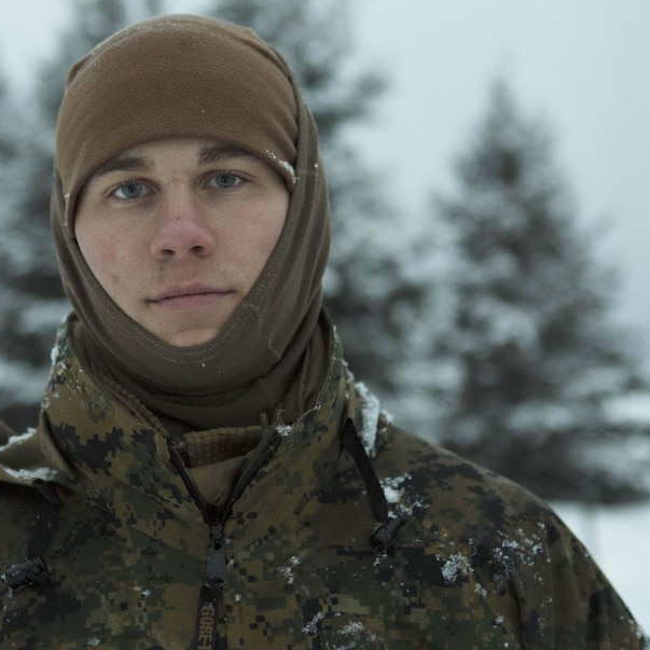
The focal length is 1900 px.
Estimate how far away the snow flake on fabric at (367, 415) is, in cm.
125.1
